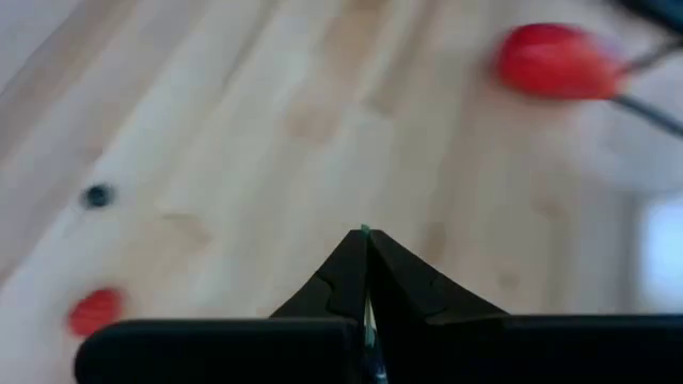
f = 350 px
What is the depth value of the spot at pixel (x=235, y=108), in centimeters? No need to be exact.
26 cm.
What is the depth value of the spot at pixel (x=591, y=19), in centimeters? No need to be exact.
39 cm.
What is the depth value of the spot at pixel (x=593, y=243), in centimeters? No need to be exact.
30 cm.
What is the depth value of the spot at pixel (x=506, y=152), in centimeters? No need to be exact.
30 cm.
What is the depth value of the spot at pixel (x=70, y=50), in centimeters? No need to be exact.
24 cm.
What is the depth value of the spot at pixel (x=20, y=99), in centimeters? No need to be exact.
23 cm.
